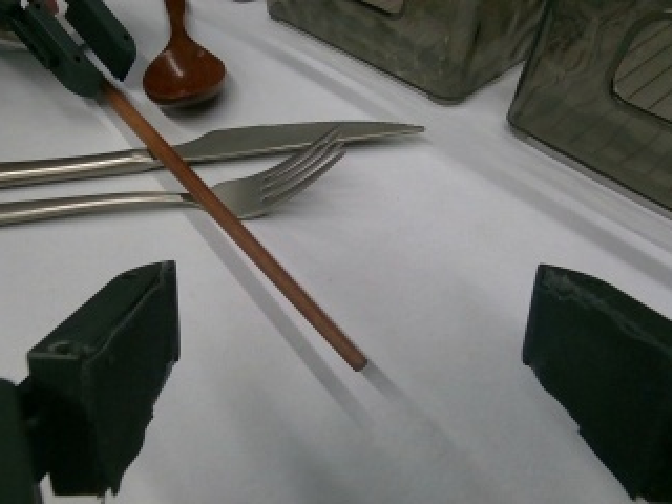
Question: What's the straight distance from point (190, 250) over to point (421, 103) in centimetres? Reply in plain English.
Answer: Point (190, 250) and point (421, 103) sit about 13.1 cm from each other.

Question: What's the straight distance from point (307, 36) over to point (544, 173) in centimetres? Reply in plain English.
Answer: Point (307, 36) and point (544, 173) sit about 16.0 cm from each other.

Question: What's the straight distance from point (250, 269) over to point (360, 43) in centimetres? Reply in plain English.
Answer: Point (250, 269) and point (360, 43) sit about 14.6 cm from each other.

